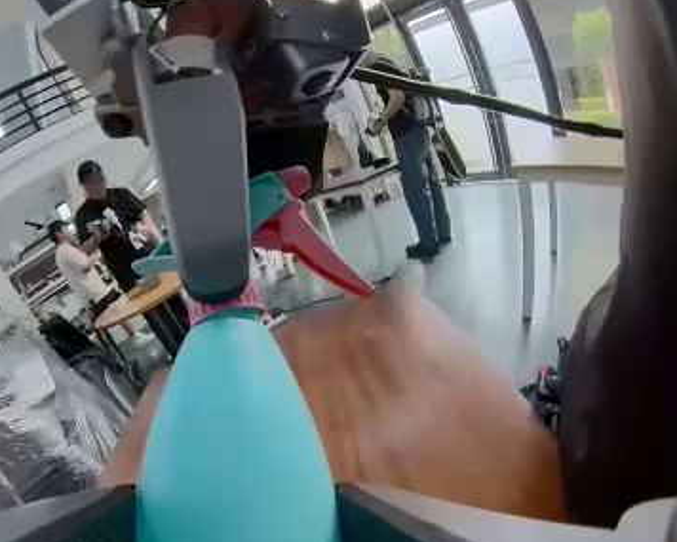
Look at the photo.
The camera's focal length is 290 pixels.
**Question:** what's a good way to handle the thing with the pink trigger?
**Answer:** hold it firmly by the body or neck and avoid squeezing the trigger by accident.

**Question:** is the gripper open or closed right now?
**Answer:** closed around something

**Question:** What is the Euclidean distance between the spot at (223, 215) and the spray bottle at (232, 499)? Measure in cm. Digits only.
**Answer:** 7.9

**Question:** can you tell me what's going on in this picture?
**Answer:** a teal spray bottle with a pink trigger is held up close to the camera over a brown wooden surface, with a few people standing around a bright room behind it.

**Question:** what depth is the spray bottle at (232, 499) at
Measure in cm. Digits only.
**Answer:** 5.3

